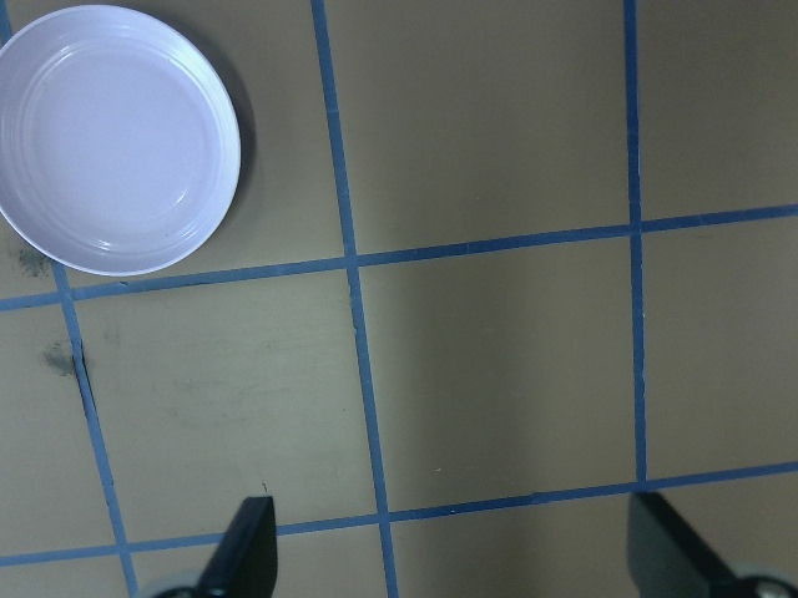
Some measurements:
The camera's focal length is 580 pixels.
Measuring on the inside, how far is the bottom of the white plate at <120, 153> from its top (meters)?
0.020

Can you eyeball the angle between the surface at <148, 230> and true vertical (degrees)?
76

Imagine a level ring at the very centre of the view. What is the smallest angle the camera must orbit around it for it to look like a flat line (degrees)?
78

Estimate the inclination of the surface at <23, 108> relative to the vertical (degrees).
66

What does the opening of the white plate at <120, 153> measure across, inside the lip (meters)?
0.190

